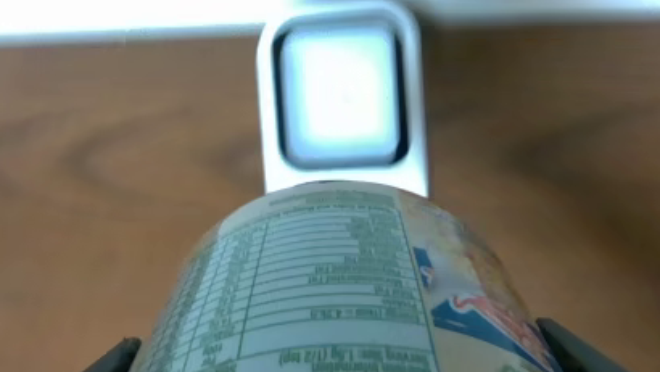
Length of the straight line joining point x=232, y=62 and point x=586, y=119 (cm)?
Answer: Around 25.5 centimetres.
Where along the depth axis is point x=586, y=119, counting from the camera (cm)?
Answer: Around 35.4 centimetres.
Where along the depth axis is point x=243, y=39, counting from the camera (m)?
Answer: Around 0.395 metres.
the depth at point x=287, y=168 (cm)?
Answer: Around 29.0 centimetres.
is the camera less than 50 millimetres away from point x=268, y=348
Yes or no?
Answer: No.
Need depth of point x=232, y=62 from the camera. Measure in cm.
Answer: Around 39.2 centimetres.
